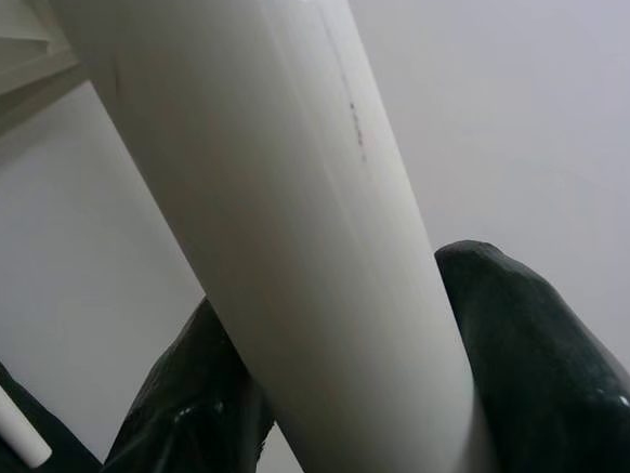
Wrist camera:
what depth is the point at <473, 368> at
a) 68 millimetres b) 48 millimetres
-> a) 68 millimetres
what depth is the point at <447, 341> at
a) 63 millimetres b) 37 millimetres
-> a) 63 millimetres
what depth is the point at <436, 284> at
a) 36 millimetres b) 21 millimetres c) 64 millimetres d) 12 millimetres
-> c) 64 millimetres
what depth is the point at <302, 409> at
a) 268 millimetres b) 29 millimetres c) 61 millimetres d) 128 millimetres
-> c) 61 millimetres
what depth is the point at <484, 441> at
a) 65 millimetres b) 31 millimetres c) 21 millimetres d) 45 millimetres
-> a) 65 millimetres
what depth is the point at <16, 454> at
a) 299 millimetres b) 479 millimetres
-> b) 479 millimetres
